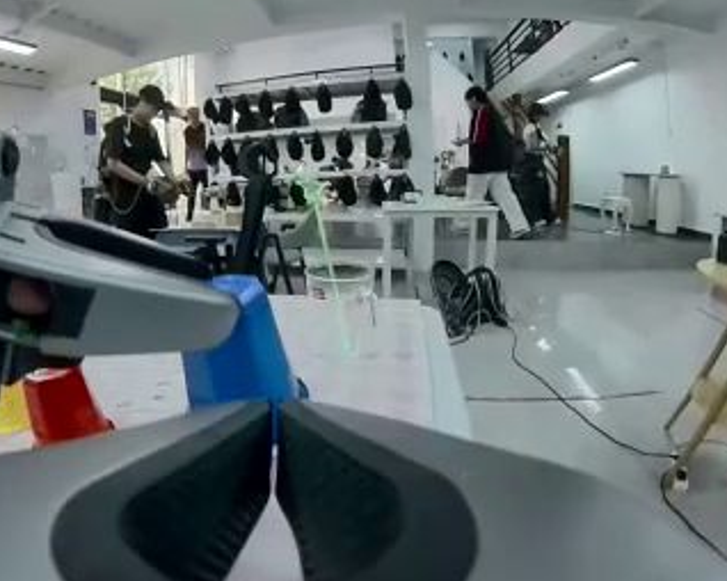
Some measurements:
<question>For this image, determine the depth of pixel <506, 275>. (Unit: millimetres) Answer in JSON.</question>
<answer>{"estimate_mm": 3485}</answer>
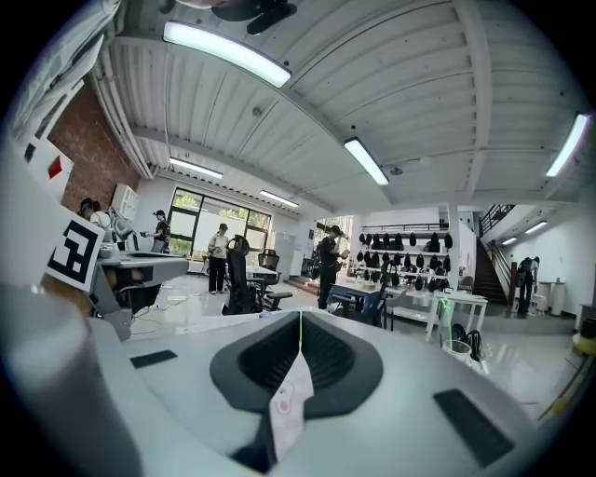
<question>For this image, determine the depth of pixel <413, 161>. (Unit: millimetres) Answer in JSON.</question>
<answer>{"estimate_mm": 1702}</answer>
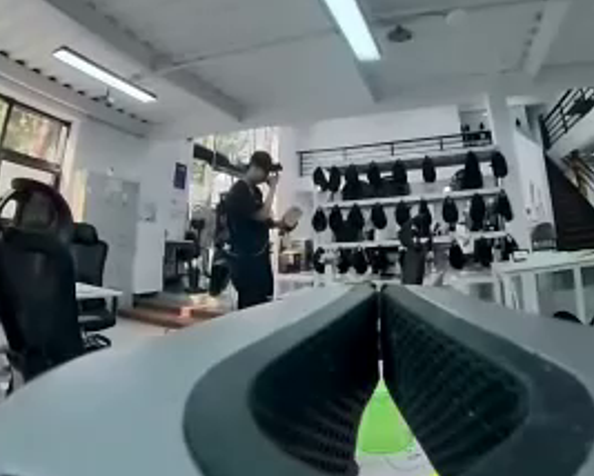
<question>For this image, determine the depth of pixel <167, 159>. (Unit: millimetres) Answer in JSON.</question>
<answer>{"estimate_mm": 5155}</answer>
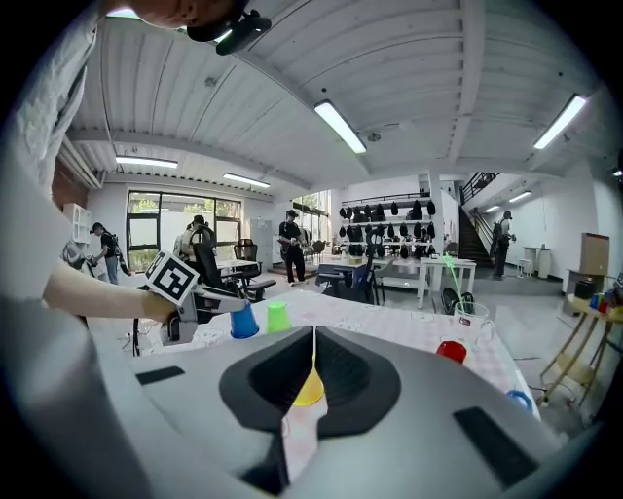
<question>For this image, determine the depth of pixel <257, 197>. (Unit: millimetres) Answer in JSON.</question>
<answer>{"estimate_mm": 4558}</answer>
